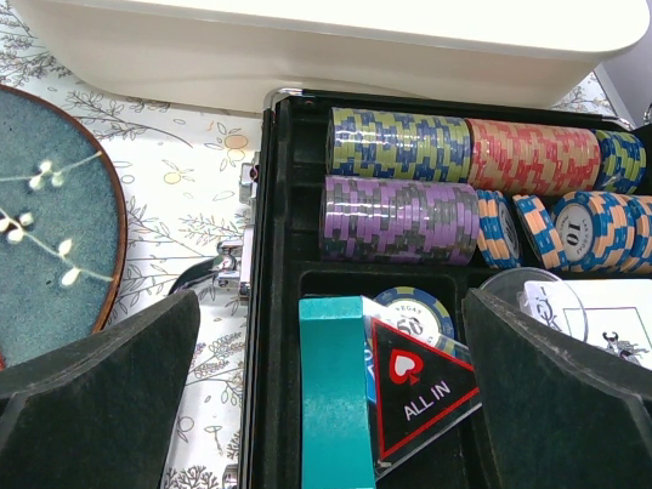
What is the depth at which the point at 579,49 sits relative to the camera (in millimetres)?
221

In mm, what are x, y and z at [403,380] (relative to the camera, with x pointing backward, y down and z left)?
(-189, 54, -31)

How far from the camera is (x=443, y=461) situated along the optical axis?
185 millimetres

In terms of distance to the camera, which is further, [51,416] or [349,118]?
[349,118]

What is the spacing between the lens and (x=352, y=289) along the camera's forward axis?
0.691 ft

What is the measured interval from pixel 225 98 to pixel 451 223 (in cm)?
14.5

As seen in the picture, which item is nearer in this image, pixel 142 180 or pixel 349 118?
pixel 349 118

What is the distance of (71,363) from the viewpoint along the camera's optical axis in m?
0.09

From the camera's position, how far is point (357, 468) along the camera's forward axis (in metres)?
0.16

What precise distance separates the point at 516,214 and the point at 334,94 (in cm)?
11.1

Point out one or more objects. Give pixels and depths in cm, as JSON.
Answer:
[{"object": "open poker case", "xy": [264, 346], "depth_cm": 17.2}, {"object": "white basin", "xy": [311, 17], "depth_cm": 20.7}, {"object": "blue plate", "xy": [18, 223], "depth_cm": 21.5}]

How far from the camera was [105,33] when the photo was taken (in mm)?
221

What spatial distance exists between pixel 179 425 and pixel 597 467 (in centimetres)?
15.7

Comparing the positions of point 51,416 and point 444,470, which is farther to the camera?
point 444,470

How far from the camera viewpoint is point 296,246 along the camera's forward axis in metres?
0.22

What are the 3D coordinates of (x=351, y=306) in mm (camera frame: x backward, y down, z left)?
(-181, 23, -10)

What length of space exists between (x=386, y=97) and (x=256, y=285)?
12.9cm

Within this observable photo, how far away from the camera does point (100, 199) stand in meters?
0.21
